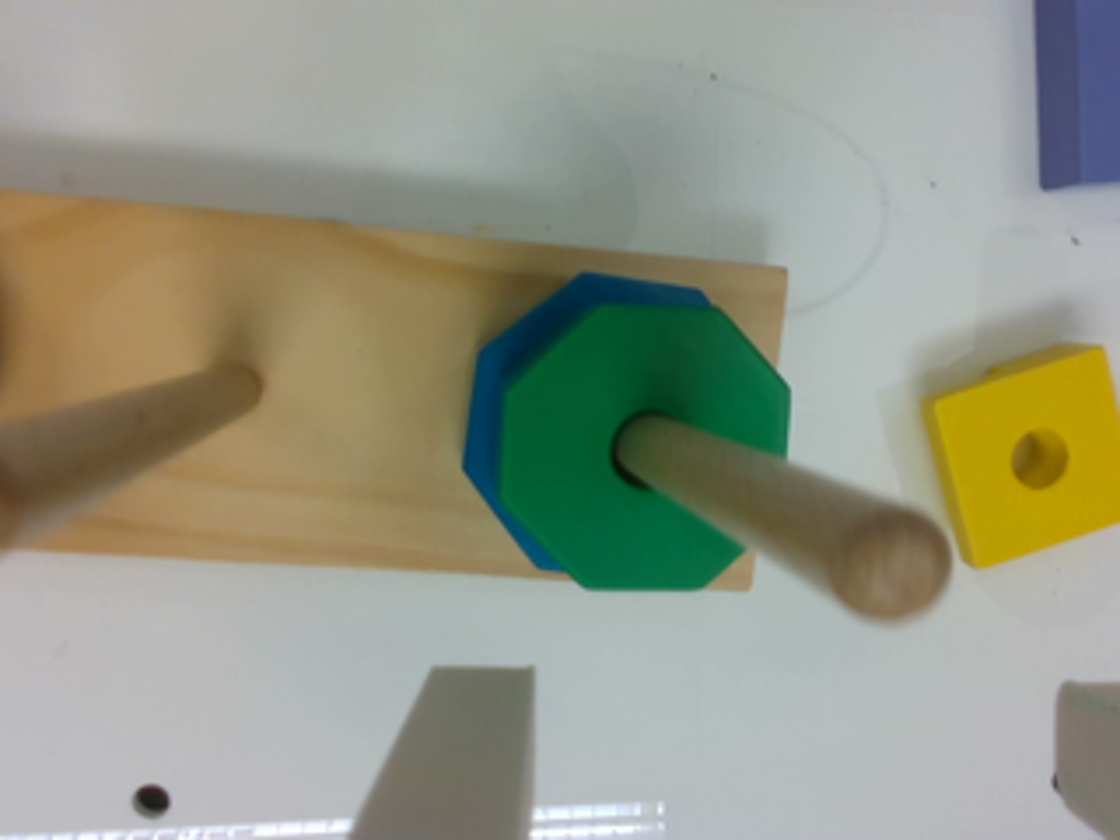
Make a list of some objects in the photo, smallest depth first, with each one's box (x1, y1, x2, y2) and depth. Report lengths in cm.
green octagonal block: [500, 304, 791, 588]; 23.1 cm
wooden peg board: [0, 192, 788, 581]; 28.4 cm
purple block: [1036, 0, 1120, 189]; 30.2 cm
yellow square block: [924, 343, 1120, 567]; 31.7 cm

